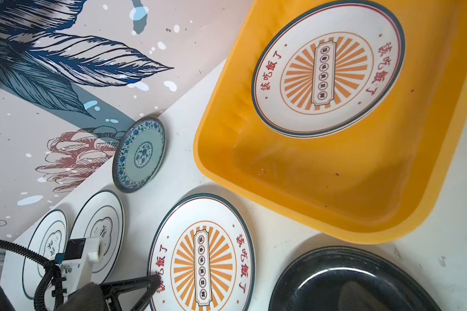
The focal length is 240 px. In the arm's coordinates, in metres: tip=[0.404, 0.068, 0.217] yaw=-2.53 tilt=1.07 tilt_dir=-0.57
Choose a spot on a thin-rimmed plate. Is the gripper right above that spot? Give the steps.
Thin-rimmed plate: at (201, 250)
Going straight down, the gripper lands at: (333, 290)
Error right in the picture ≈ -0.167 m
Error up in the picture ≈ 0.049 m
Picture right, in the arm's axes = (cos(yaw), sin(yaw)) = (cos(-2.53), sin(-2.53)) = (-0.819, -0.574)
Picture up, in the arm's axes = (-sin(yaw), cos(yaw)) = (0.574, -0.819)
Move = error right · picture right + error up · picture up = -0.167 · (-0.819, -0.574) + 0.049 · (0.574, -0.819) = (0.165, 0.056) m
Target = tip + move = (0.404, 0.068) + (0.165, 0.056) = (0.569, 0.124) m
Distance to move = √(0.165² + 0.056²) = 0.174 m
Lined up (within 0.02 m)? 0.174 ≥ 0.02, so no
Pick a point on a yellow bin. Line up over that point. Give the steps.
Yellow bin: at (355, 181)
Going straight down, the gripper lands at: (333, 290)
Error right in the picture ≈ 0.043 m
Error up in the picture ≈ 0.097 m
Picture right, in the arm's axes = (cos(yaw), sin(yaw)) = (cos(-2.53), sin(-2.53)) = (-0.819, -0.574)
Picture up, in the arm's axes = (-sin(yaw), cos(yaw)) = (0.574, -0.819)
Move = error right · picture right + error up · picture up = 0.043 · (-0.819, -0.574) + 0.097 · (0.574, -0.819) = (0.020, -0.104) m
Target = tip + move = (0.404, 0.068) + (0.020, -0.104) = (0.424, -0.036) m
Distance to move = √(0.020² + (-0.104)²) = 0.106 m
Lined up already (within 0.02 m)? 0.106 ≥ 0.02, so no
